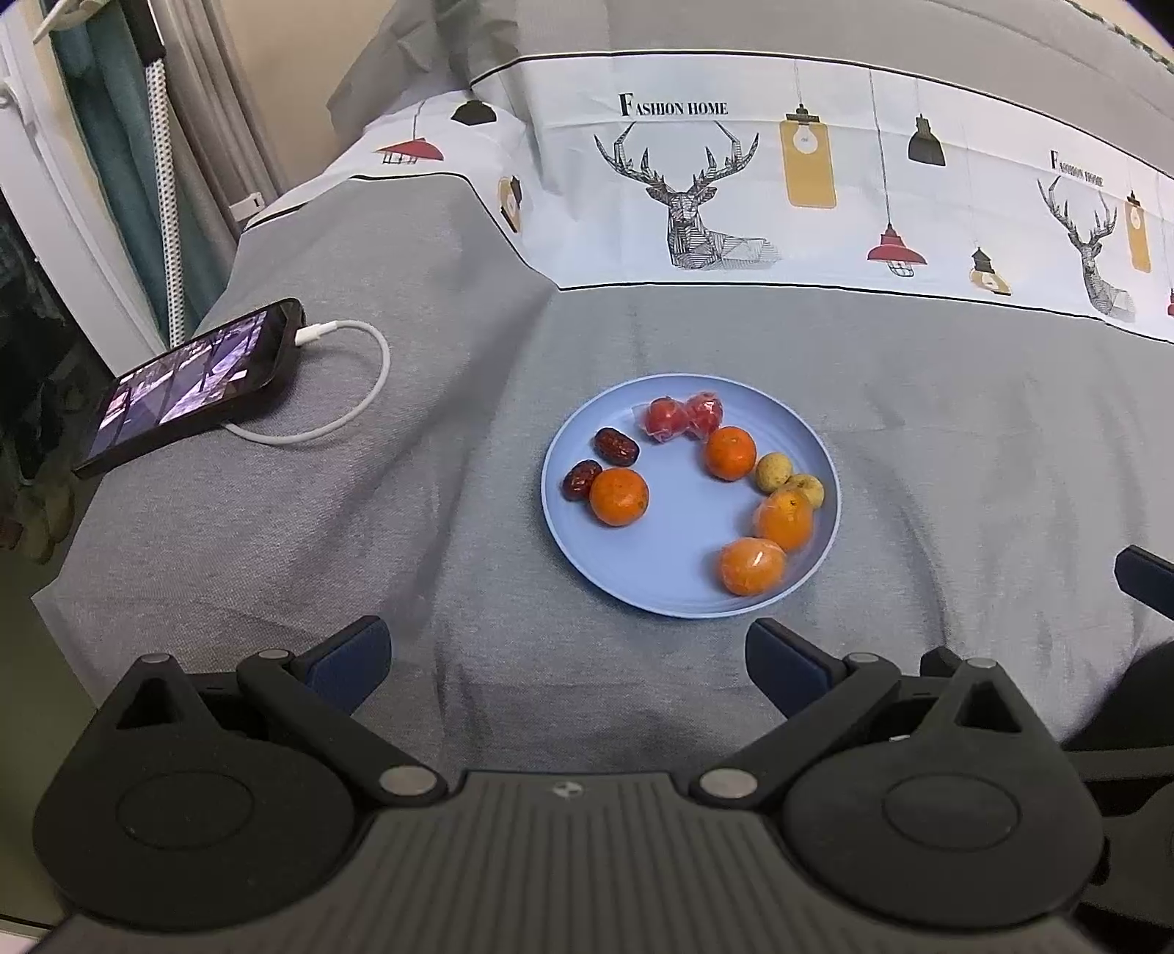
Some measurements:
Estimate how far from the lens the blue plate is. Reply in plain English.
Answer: Looks like 338 mm.
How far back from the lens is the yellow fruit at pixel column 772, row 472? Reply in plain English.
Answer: 350 mm, roughly.
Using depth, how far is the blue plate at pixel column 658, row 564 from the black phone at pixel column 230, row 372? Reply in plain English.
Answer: Around 270 mm.
